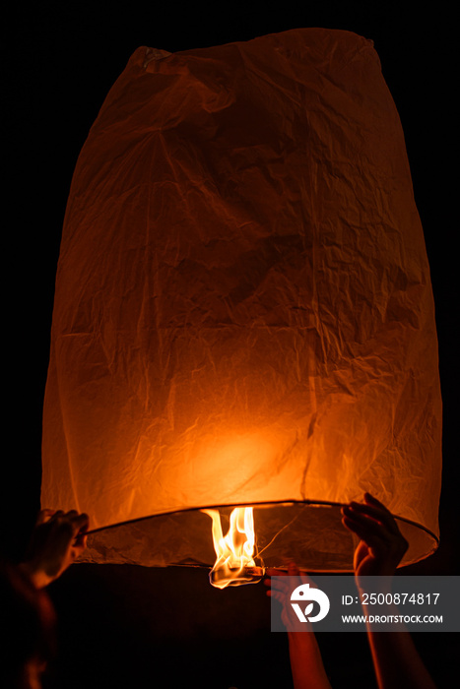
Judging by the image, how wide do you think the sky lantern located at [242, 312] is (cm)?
Roughly 68.8 cm.
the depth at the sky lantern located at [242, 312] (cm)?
Roughly 159.4 cm.
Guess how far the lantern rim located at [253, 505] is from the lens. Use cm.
Roughly 152.3 cm.
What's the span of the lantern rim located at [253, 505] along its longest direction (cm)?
Roughly 58.4 cm.
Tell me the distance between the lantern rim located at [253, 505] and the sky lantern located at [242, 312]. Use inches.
Roughly 13.1 in.
